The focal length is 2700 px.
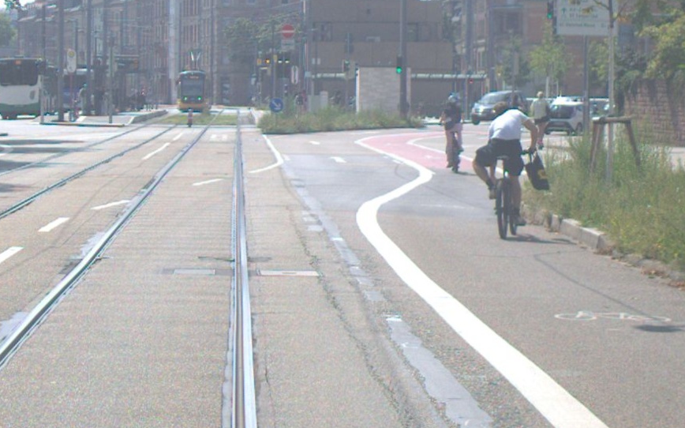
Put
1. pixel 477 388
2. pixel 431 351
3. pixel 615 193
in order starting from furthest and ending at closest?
pixel 615 193 → pixel 431 351 → pixel 477 388

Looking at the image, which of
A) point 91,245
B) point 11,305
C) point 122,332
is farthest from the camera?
point 91,245

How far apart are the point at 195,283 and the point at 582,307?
3345 millimetres

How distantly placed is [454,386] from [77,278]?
8.69 metres

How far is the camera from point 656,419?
13090mm

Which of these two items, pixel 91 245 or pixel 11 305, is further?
pixel 91 245

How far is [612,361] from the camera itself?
1604 centimetres

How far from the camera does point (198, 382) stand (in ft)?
48.0

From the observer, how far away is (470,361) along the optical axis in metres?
15.9

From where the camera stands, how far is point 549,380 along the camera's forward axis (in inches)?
588

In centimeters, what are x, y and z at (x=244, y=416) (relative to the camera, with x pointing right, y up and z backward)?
(-47, -97, -1310)

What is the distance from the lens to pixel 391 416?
1319cm

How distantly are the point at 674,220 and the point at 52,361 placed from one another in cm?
1269

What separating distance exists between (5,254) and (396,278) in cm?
455

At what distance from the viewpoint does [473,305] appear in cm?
2036

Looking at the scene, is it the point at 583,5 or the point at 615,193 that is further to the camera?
the point at 583,5

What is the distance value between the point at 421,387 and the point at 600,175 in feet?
63.8

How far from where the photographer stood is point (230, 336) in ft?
56.7

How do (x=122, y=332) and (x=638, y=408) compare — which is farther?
(x=122, y=332)

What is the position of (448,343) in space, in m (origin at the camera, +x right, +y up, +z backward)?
(0.67, -0.81, -17.20)

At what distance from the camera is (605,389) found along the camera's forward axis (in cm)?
1447

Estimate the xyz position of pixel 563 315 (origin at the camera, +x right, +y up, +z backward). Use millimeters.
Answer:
(1596, -723, -19690)

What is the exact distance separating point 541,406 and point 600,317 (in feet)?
21.4
